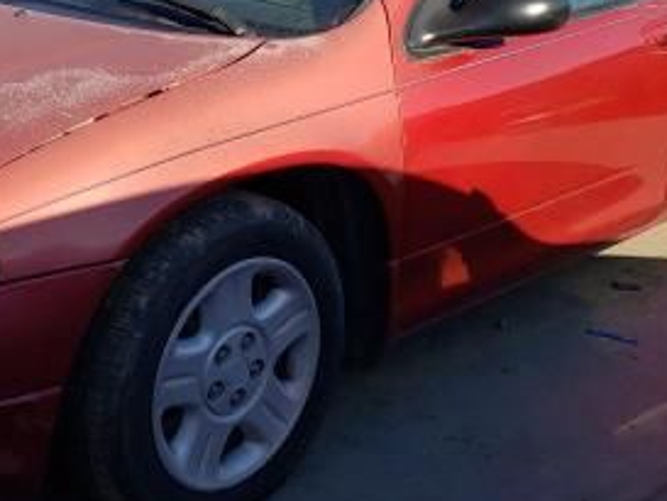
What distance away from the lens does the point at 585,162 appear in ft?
11.0

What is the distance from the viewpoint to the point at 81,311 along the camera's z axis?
2245mm

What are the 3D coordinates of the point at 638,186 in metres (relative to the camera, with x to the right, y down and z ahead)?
(0.84, -0.18, 3.61)

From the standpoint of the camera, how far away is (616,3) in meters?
3.39

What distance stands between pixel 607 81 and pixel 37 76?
1520 mm

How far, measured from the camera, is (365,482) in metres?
2.88

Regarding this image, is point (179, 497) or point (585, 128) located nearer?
point (179, 497)

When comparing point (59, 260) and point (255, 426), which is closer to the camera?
point (59, 260)

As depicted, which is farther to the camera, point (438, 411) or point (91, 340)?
point (438, 411)

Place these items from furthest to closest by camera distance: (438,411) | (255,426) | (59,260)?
(438,411)
(255,426)
(59,260)

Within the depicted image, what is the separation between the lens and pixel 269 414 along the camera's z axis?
8.93ft

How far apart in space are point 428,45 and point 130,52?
0.69 metres

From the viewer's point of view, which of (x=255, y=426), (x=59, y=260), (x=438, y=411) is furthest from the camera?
(x=438, y=411)

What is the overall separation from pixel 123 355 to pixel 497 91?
1176 millimetres

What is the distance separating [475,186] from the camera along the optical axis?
3029mm

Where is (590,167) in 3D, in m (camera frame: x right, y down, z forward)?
(0.66, -0.22, 3.38)

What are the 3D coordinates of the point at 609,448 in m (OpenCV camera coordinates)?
(0.64, 0.46, 3.11)

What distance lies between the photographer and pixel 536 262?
339 centimetres

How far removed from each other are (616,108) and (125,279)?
158 centimetres

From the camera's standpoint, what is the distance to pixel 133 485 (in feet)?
7.94

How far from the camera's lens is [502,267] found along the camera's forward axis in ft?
10.7

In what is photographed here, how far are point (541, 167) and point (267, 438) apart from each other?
1014 millimetres

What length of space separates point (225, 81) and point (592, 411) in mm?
1353
